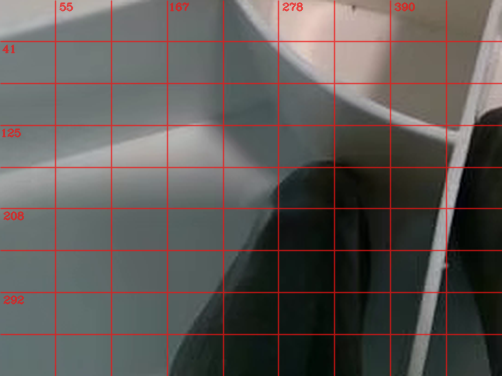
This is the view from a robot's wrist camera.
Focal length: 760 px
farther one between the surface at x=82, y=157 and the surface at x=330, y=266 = surface at x=82, y=157
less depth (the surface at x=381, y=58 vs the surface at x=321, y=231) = surface at x=321, y=231
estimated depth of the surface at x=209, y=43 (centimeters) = 10
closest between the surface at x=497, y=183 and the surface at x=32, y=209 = surface at x=497, y=183
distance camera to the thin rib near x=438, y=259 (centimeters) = 8
